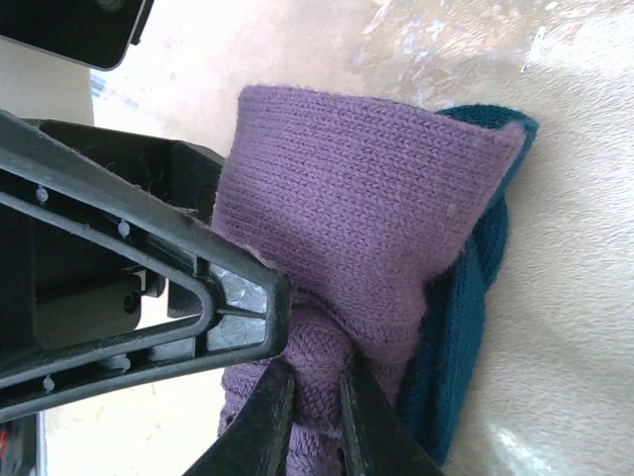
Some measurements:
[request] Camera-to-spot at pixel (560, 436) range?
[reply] 3.1 inches
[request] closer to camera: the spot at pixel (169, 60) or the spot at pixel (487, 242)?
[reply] The spot at pixel (487, 242)
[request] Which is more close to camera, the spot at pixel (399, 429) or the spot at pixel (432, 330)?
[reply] The spot at pixel (399, 429)
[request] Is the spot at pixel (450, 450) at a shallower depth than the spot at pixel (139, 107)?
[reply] Yes
